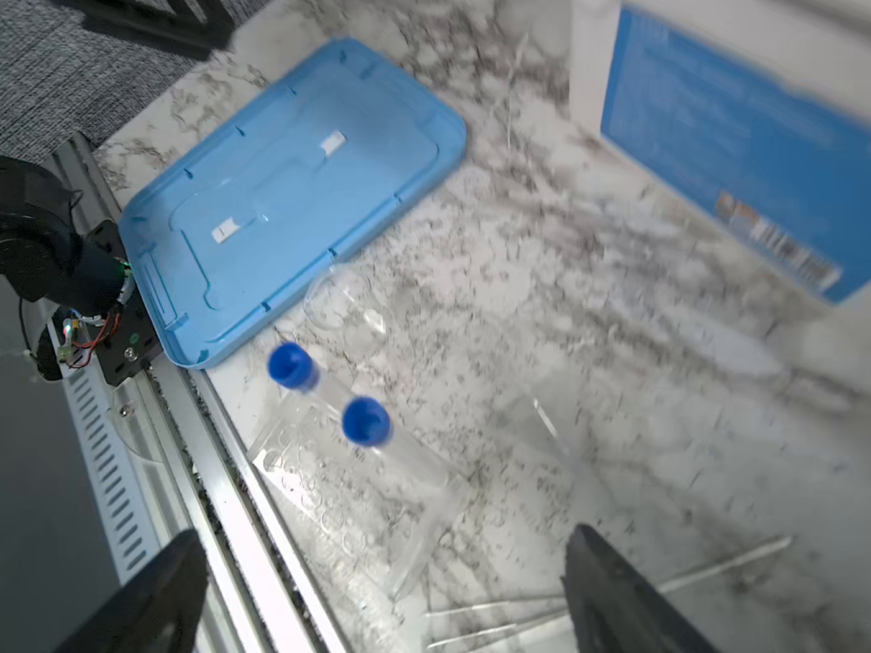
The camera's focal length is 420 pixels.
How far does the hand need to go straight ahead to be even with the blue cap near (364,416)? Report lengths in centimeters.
About 5.3 cm.
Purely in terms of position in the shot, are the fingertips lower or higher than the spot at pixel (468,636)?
Higher.
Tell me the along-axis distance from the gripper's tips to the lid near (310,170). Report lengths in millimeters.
About 381 mm.
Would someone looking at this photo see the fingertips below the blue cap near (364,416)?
Yes.
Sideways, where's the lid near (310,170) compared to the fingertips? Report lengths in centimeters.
Left 6.4 cm.
